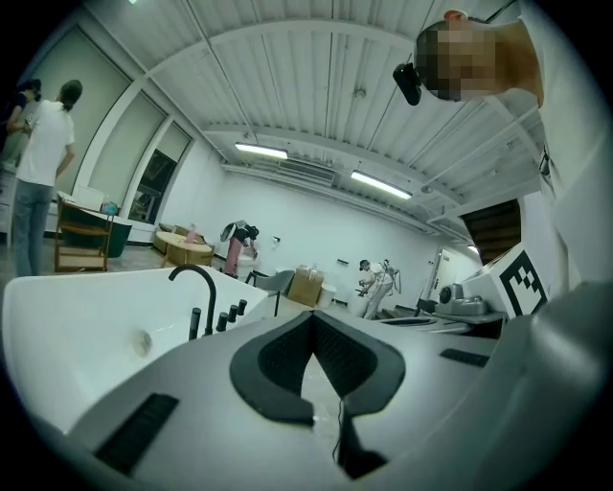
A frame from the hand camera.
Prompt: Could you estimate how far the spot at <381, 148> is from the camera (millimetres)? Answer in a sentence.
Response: The z-distance from the camera to the spot at <381, 148> is 1849 mm.

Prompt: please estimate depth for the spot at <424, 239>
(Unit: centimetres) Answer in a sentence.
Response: In camera coordinates, the spot at <424, 239> has a depth of 343.4 cm.

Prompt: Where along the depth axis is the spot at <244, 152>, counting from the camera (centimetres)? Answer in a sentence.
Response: Seen from the camera, the spot at <244, 152> lies at a depth of 305.6 cm.

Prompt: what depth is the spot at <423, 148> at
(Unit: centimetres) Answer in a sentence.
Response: The distance from the camera to the spot at <423, 148> is 146.4 cm.

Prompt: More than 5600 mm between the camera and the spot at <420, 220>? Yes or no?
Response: no

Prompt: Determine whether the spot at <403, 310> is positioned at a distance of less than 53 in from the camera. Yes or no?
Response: no

